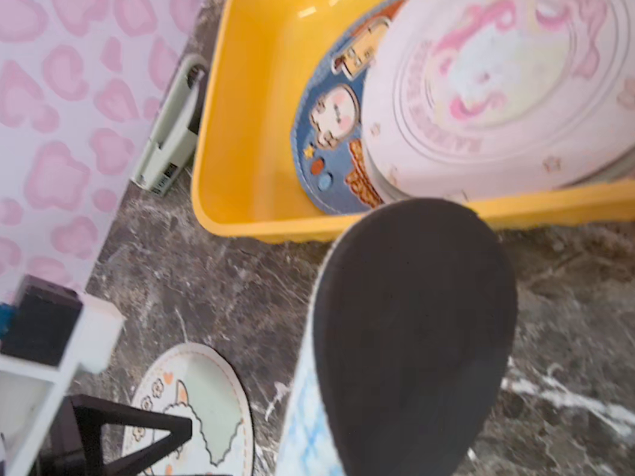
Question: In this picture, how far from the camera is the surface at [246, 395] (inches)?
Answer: 12.7in.

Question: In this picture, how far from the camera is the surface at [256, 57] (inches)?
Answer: 15.3in.

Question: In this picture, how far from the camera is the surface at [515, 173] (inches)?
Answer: 9.4in.

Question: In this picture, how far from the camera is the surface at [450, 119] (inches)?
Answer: 10.8in.

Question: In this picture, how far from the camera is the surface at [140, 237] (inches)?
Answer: 18.7in.

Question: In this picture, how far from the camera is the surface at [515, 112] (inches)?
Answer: 10.0in.

